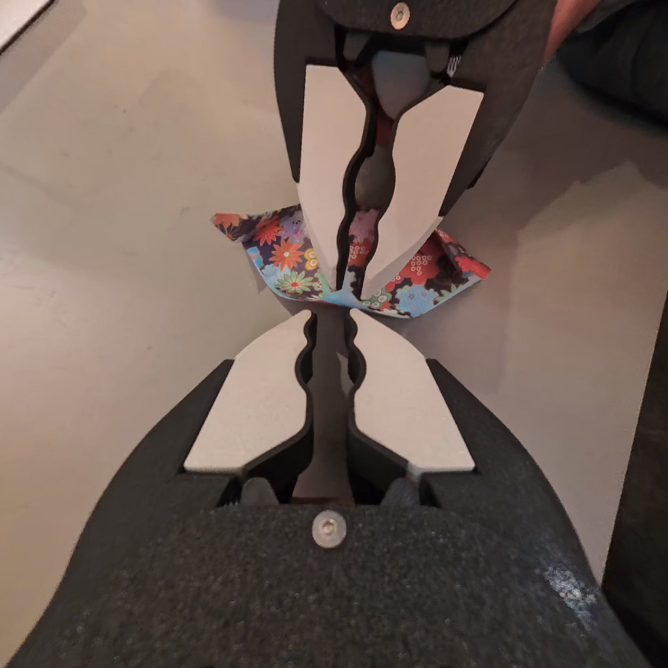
So how far away from us is the spot at pixel (606, 224) in this picture (cm)? Answer: Approximately 15.5 centimeters
What's the range from the camera to the spot at pixel (497, 223) (cm)? Answer: Approximately 16.3 centimeters
Say the depth of the spot at pixel (167, 462). (in cm) Answer: Approximately 6.4 centimeters
Identify the one closer to the camera: the spot at pixel (172, 383) or the spot at pixel (412, 404). Answer: The spot at pixel (412, 404)
What's the range from the camera to the spot at pixel (628, 467) (cm)? Answer: Approximately 12.6 centimeters
Does the gap between the lens and the spot at pixel (38, 88) exceed 20 centimeters? Answer: Yes
